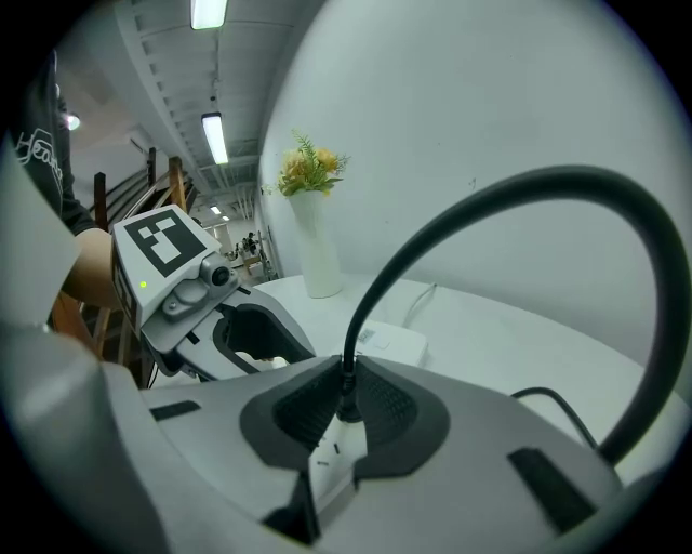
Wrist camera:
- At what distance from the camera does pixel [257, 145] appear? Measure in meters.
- That's 2.057 m.
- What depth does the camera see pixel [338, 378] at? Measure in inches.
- 3.9 in from the camera.
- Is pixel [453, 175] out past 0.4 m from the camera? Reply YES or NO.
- NO
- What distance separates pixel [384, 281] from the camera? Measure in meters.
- The depth is 0.069 m.
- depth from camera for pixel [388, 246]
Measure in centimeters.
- Looks like 46.2 cm.
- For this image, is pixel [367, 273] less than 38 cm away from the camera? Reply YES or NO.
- NO
